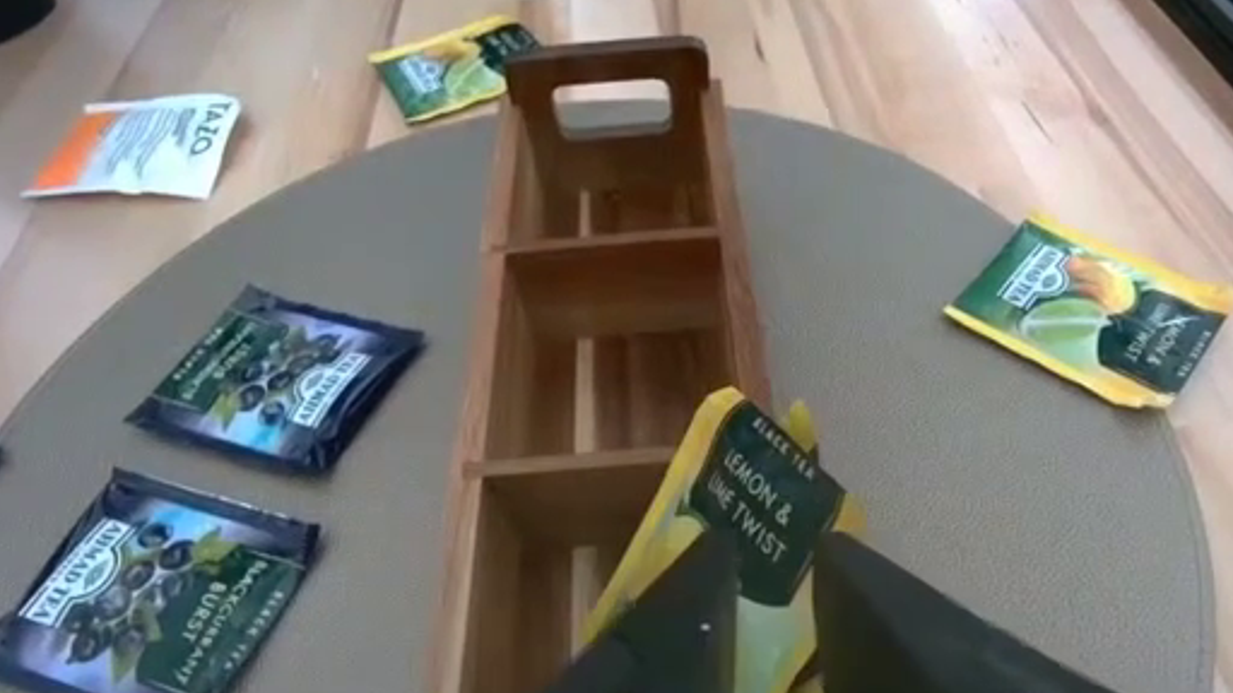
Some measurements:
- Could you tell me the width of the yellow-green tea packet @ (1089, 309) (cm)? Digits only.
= 7.3
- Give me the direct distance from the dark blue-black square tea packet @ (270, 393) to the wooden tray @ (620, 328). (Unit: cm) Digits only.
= 11.7
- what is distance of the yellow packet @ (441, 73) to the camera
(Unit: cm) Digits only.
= 36.8
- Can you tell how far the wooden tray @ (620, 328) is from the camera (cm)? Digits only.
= 25.8
